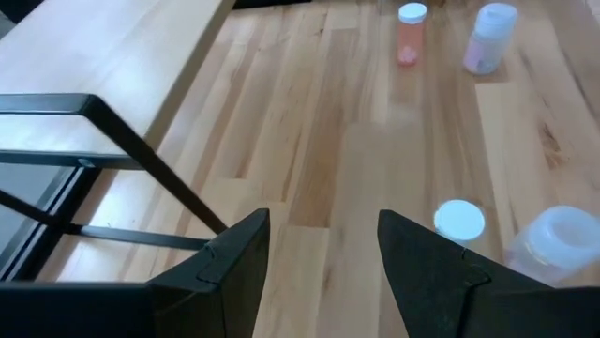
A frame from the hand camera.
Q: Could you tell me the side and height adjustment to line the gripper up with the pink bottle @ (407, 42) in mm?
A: right 103 millimetres, then up 75 millimetres
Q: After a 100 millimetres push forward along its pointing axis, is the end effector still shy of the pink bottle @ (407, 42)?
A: yes
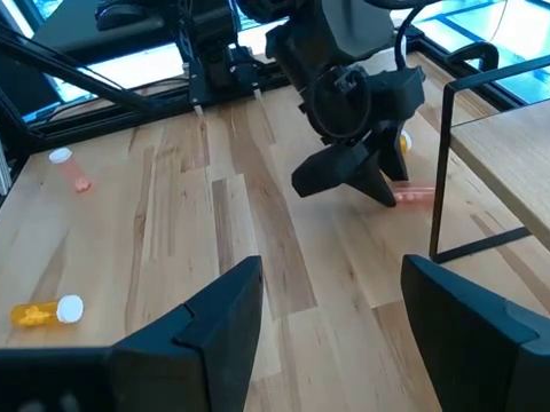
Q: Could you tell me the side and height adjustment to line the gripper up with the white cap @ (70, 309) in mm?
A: left 242 millimetres, then down 169 millimetres
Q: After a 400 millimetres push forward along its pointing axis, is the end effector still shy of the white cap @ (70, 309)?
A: no
